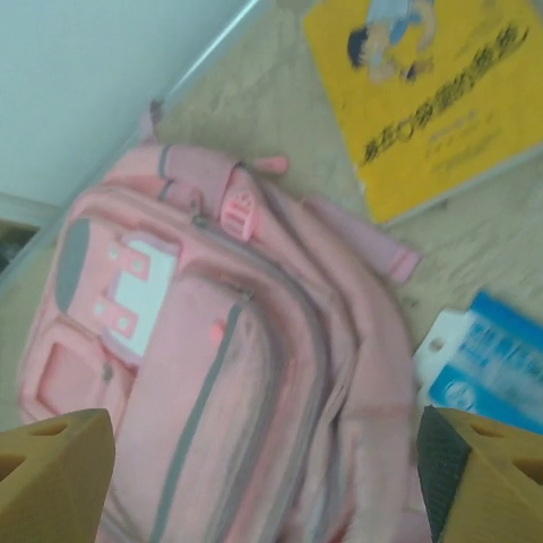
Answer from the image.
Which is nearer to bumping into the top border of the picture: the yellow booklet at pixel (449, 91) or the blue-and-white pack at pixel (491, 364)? The yellow booklet
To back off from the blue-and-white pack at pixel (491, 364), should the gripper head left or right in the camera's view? Left
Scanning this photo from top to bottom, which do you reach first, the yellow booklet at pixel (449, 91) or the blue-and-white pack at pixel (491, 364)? The yellow booklet
